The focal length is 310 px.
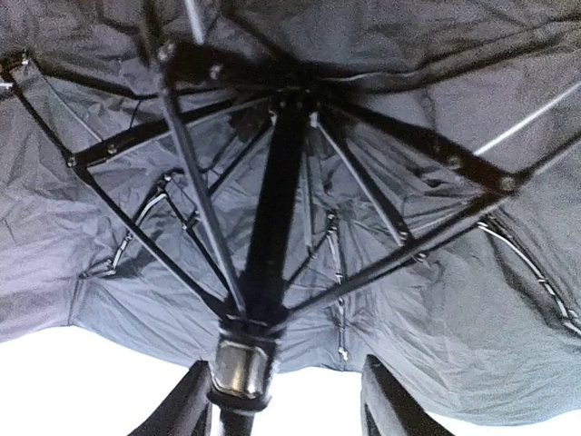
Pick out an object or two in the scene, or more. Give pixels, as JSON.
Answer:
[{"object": "runner", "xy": [241, 363]}, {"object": "ribs", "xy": [408, 145]}]

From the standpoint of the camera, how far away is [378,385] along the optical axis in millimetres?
75
